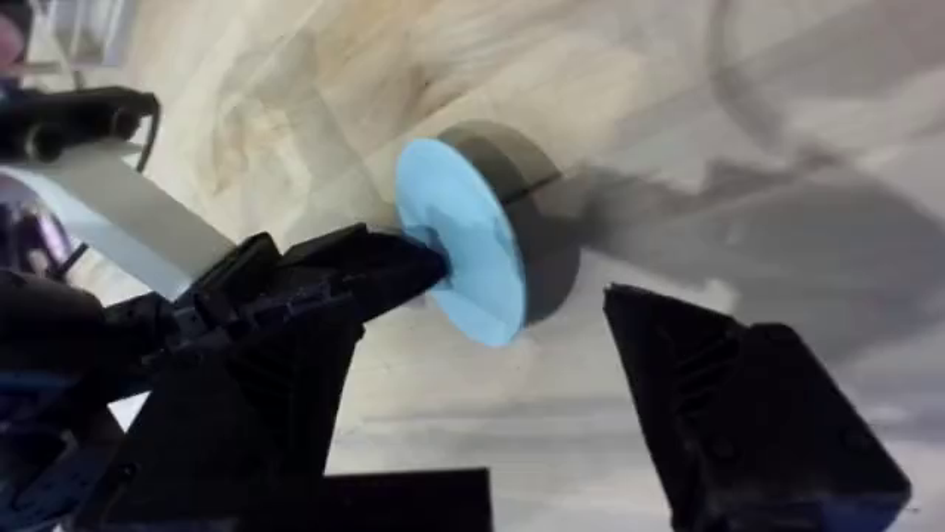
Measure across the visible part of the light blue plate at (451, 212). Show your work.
True span ≈ 11.3 cm
Edges: (418, 139), (507, 342)
Span in the image = sqrt((507 - 418)^2 + (342 - 139)^2) = 222 px
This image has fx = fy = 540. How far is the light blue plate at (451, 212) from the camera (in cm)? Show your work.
Depth = focal length * true span / span in the image = 540 * 11.3 / 222 = 27.5 cm
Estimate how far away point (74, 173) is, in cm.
27.8
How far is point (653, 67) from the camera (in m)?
0.213
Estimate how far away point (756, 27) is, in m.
0.187
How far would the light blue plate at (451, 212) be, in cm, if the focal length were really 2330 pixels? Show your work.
Depth = focal length * true span / span in the image = 2330 * 11.3 / 222 = 118.6 cm
